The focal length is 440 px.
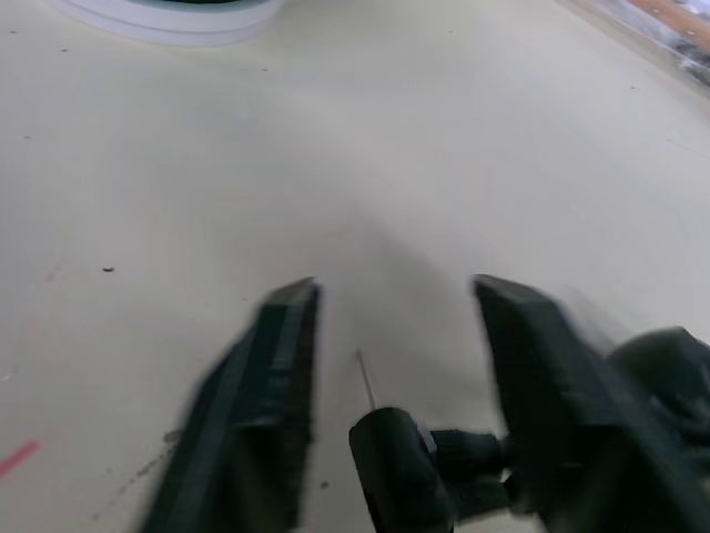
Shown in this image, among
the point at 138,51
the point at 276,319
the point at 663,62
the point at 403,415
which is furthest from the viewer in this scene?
the point at 663,62

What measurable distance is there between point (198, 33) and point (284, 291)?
0.145m

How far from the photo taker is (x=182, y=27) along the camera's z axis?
172mm

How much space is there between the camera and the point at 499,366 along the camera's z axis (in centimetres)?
8.5

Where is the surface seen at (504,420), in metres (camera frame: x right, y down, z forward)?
(0.029, 0.031, 0.084)

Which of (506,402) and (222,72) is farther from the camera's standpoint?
(222,72)

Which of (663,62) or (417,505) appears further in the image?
(663,62)

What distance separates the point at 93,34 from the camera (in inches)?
6.73

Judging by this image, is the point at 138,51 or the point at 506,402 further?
the point at 138,51

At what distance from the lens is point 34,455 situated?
3.61 inches

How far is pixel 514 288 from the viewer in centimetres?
8.8

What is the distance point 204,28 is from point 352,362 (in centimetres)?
15.0

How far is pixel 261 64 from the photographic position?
19.1 cm

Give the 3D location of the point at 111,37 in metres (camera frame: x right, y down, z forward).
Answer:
(-0.100, -0.093, 0.174)

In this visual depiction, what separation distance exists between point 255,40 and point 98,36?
6.5cm

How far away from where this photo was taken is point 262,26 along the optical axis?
0.199 metres

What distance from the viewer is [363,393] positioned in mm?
109

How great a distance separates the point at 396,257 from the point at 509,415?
0.074m

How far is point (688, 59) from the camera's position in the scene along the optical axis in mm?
396

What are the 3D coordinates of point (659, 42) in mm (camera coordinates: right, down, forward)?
(286, -206, 396)

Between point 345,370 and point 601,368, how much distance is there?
0.064 m

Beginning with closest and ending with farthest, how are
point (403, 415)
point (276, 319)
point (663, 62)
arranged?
point (276, 319)
point (403, 415)
point (663, 62)

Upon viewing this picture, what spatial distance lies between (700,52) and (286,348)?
55.0 cm
